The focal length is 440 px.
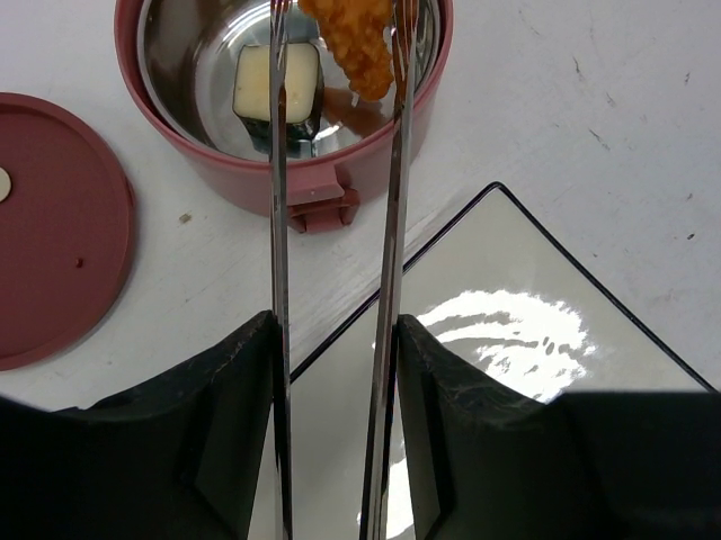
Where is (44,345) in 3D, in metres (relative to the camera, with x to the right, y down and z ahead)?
(-0.156, 0.036, 0.222)

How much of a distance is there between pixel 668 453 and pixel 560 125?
0.819 ft

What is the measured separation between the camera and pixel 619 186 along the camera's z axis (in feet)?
0.77

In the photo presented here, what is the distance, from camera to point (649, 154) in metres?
0.24

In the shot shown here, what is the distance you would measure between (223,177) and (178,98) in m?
0.06

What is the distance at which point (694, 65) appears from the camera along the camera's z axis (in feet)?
0.81

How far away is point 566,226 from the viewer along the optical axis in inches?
9.15

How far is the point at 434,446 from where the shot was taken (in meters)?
0.08

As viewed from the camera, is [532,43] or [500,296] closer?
[500,296]

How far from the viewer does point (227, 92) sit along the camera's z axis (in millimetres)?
236

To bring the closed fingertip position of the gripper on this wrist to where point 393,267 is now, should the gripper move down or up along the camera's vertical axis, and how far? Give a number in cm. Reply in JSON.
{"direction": "up", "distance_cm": 2.0}

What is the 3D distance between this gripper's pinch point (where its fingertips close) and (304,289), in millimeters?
84

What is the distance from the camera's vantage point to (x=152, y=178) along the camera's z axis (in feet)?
0.80

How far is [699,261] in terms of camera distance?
22.7 cm

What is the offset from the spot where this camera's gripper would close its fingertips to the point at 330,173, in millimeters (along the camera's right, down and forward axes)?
(-3, -56, 25)

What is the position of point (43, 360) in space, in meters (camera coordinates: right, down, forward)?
(-0.161, 0.045, 0.229)

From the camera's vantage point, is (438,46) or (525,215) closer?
(438,46)

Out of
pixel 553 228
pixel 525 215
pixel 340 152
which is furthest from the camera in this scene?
pixel 553 228

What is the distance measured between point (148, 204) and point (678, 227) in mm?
284

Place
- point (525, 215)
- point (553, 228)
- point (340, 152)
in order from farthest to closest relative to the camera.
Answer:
point (553, 228), point (525, 215), point (340, 152)

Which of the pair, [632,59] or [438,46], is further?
[632,59]

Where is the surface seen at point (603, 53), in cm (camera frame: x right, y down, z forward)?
(14.3, -12.6, 24.9)

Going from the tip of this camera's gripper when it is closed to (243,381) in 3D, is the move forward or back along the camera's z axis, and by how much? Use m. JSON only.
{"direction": "back", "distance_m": 0.044}

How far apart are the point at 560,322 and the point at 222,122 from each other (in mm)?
201

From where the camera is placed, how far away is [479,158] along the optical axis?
0.24 meters

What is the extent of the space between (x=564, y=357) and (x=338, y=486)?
12.2 centimetres

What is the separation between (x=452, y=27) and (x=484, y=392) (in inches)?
6.39
